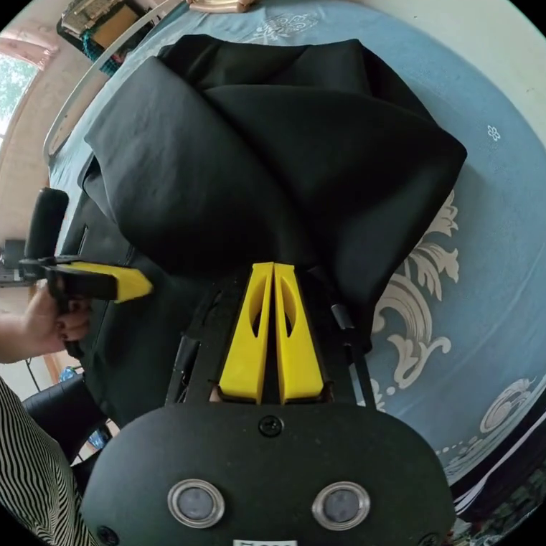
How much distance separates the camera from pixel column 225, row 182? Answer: Looks like 0.228 m.
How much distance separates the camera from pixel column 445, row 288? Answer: Looks like 0.208 m.
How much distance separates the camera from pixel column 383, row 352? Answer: Looks like 0.237 m.
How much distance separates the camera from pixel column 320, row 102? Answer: Looks like 0.178 m.
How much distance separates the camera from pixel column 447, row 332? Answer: Looks like 0.207 m.
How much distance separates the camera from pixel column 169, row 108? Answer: Looks like 0.230 m.
